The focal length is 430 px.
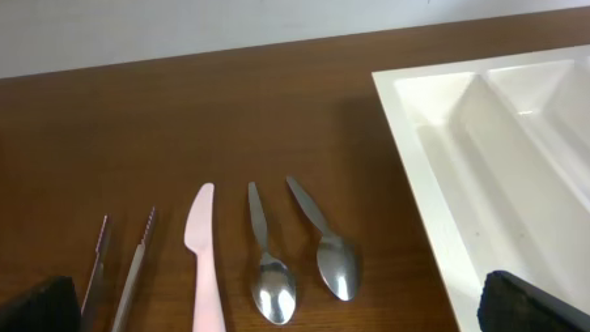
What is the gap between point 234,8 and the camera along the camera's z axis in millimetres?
577

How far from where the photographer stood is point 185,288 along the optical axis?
0.296m

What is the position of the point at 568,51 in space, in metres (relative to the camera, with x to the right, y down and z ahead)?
(0.246, -0.103, 0.383)

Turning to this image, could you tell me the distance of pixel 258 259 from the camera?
309mm

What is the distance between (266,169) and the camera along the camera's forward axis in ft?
1.265

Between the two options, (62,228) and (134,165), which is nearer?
(62,228)

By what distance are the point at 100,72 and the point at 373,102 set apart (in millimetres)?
404

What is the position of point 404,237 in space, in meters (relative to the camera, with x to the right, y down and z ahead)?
(0.078, 0.050, 0.307)

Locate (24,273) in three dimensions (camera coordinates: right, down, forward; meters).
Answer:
(-0.210, 0.083, 0.324)

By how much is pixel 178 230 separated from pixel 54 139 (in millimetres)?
241

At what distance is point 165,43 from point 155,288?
41.8 cm

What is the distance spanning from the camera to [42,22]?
58.7cm

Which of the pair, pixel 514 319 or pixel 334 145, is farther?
pixel 334 145

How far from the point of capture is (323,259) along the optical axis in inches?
11.21

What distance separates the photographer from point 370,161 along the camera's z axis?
37.7cm

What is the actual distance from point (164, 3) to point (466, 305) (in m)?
0.536

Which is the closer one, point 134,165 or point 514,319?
point 514,319

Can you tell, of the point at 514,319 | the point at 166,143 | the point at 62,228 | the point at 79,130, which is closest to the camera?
the point at 514,319

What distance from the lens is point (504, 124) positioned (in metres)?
0.334

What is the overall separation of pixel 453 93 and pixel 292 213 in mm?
184

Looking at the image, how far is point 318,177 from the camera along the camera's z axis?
1.210 ft

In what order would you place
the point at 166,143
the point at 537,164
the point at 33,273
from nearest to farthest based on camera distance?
the point at 537,164 → the point at 33,273 → the point at 166,143

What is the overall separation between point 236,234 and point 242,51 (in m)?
0.347
